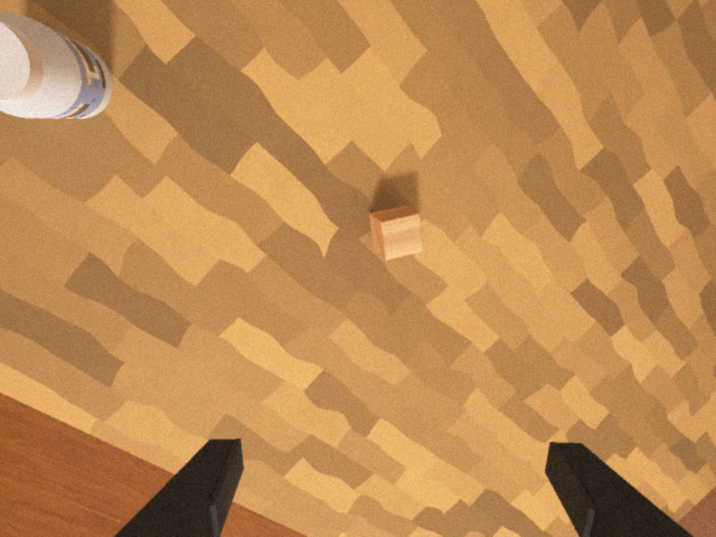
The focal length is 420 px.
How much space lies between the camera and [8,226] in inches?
10.23

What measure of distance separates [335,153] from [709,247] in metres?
0.406

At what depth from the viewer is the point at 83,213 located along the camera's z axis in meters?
0.269

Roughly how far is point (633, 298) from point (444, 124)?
0.916ft

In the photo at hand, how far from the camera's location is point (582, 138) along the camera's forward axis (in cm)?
35.0

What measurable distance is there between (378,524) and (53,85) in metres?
0.451

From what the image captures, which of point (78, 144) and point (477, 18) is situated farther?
point (477, 18)

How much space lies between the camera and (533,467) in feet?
1.540

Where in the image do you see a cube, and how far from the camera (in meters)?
(396, 232), 0.300 meters

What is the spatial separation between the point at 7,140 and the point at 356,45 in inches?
8.65

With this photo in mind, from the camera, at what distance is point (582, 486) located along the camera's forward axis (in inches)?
4.17

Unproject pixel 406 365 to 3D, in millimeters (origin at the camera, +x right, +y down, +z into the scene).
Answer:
(44, 87, 377)

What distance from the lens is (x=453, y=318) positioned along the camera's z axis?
0.374 m

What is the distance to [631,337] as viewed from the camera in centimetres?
44.5

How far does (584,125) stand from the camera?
34.7 centimetres

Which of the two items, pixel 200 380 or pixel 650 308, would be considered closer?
pixel 200 380

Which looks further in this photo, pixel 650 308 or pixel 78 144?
pixel 650 308

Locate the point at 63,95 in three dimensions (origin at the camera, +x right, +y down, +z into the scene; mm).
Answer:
(-133, -78, 190)

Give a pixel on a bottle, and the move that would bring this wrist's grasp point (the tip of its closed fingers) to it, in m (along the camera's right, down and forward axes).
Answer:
(48, 73), offset (-0.142, -0.137, 0.054)
